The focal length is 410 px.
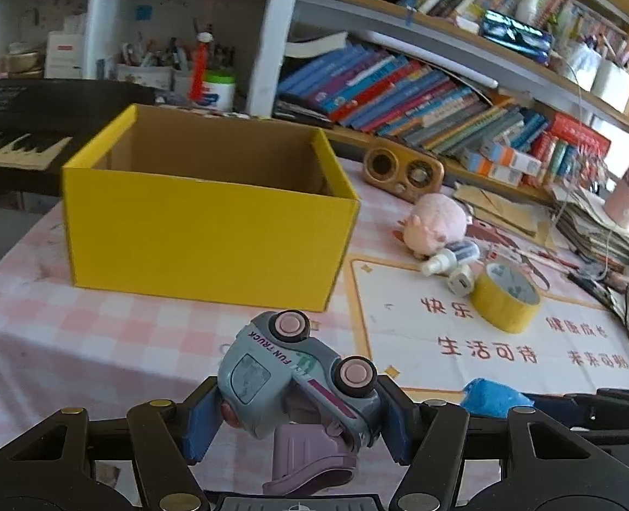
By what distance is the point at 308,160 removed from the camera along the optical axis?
1.655 feet

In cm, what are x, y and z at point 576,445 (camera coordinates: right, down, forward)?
(5.8, 4.0, 6.8)

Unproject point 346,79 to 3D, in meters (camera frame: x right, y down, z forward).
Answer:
(0.070, -0.372, 0.804)

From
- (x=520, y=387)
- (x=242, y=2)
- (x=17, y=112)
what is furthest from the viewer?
(x=242, y=2)

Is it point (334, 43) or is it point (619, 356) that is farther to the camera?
point (334, 43)

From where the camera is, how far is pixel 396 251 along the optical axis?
522mm

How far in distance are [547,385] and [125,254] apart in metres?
0.436

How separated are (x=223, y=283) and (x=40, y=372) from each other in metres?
0.185

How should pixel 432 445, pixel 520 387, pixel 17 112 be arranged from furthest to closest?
pixel 17 112, pixel 520 387, pixel 432 445

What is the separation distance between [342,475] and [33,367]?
1.002 feet

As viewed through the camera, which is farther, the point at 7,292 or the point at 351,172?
the point at 351,172

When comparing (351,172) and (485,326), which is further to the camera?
(351,172)

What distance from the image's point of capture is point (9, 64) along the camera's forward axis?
0.747 m

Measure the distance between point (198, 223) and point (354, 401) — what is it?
23.3 cm

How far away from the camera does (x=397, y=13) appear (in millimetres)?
670

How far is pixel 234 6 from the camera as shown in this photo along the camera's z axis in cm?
87.0

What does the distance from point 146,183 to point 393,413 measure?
0.832 feet

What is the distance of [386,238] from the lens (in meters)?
0.548

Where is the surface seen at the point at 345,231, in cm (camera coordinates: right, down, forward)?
(2.6, -2.0, 33.5)

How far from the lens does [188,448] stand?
92 mm

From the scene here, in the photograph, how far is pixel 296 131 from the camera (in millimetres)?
490

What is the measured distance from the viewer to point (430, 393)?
32.9cm
